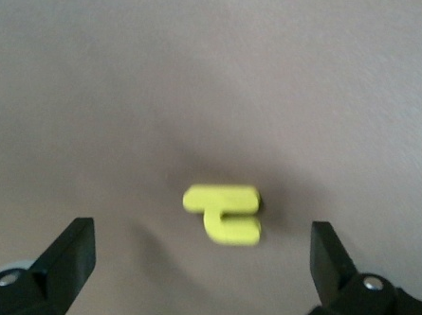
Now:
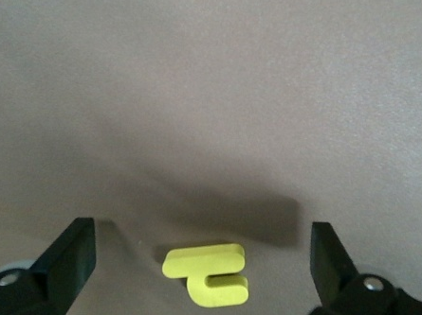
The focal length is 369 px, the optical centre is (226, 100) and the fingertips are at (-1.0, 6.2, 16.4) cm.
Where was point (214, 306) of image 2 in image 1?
[227, 245]
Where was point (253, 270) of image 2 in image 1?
[268, 218]
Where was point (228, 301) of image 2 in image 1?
[240, 241]
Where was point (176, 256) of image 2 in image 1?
[197, 190]
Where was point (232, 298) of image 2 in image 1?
[244, 239]
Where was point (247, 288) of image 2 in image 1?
[259, 231]
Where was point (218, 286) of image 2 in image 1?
[232, 225]
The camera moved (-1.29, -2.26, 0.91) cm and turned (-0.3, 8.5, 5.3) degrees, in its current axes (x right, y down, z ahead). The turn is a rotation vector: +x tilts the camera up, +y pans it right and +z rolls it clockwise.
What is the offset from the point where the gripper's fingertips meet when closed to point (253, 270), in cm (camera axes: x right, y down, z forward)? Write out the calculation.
In image 1: (268, 218)
Lens distortion: small
Without the rotation = (268, 218) rotated by (0.3, -8.5, -5.3) degrees = (224, 213)
Disparity in y = 213 - 270 = -57 px
Pixels from centre = 213 - 100 = 113 px
Depth = (focal length * move down - pixels from centre * move ahead) / disparity = (369 * (-2.26) - 113 * 0.91) / (-57) = (-833.94 - 102.83) / (-57) = -936.77 / (-57) = 16.4 cm
Right of the camera = (x - centre x) * depth / focal length = (253 - 226) * 16.4 / 369 = 1.2 cm
Down from the camera = (y - centre y) * depth / focal length = (270 - 100) * 16.4 / 369 = 7.6 cm
Offset = (right, down, depth) - fingertips = (1.2, 7.6, 16.4) - (-1.0, 6.2, 16.4) = (2.2, 1.4, 0.0) cm
Is that point where the fingertips would close? maybe
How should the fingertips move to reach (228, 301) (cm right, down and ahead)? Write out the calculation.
In image 1: (240, 241)
Lens distortion: small
Without the rotation = (240, 241) rotated by (0.3, -8.5, -5.3) degrees = (198, 240)
Disparity in y = 240 - 301 = -61 px
Pixels from centre = 240 - 100 = 140 px
Depth = (focal length * move down - pixels from centre * move ahead) / disparity = (369 * (-2.26) - 140 * 0.91) / (-61) = (-833.94 - 127.4) / (-61) = -961.34 / (-61) = 15.8 cm
Right of the camera = (x - centre x) * depth / focal length = (228 - 226) * 15.8 / 369 = 0.1 cm
Down from the camera = (y - centre y) * depth / focal length = (301 - 100) * 15.8 / 369 = 8.6 cm
Offset = (right, down, depth) - fingertips = (0.1, 8.6, 15.8) - (-1.0, 6.2, 16.4) = (1.1, 2.4, -0.6) cm
Is that point where the fingertips would close? no
